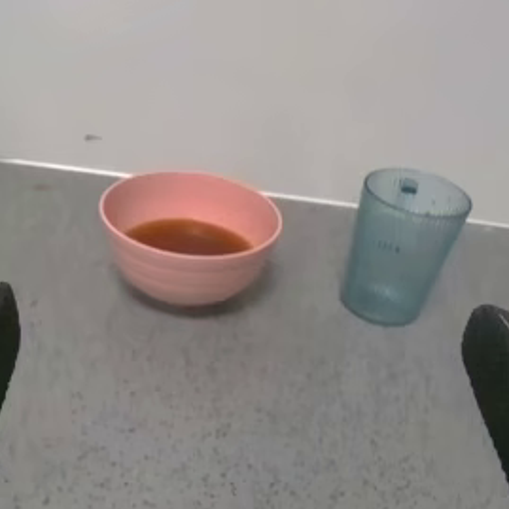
**Teleop here, how wide is the blue-grey cup at (403, 245) so I can set the jaws, in mm?**
Roughly 74 millimetres.

**Between the blue-grey cup at (403, 245) and the orange-red liquid at (192, 237), which is further from where the shot was taken?**
The orange-red liquid.

**how big is the blue-grey cup at (403, 245) lengthwise
Give it in mm.**
Roughly 130 millimetres.

**Estimate the real-world distance between the orange-red liquid at (192, 237) and the blue-grey cup at (403, 245). Give it in mm.**
Roughly 186 millimetres.

